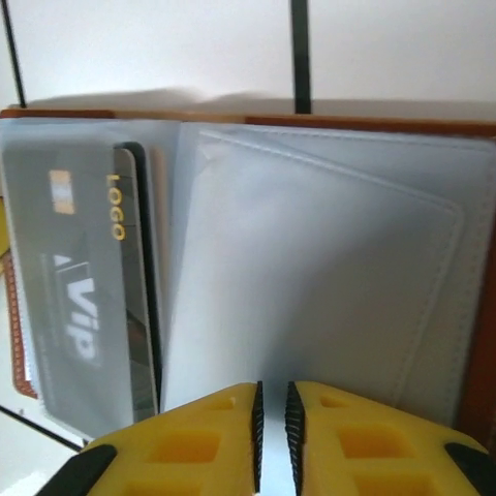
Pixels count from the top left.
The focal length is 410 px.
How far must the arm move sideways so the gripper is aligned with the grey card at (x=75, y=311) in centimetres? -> Estimate: 5.6 centimeters to the left.
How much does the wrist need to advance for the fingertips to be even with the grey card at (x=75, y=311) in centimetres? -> About 2.6 centimeters along the axis.
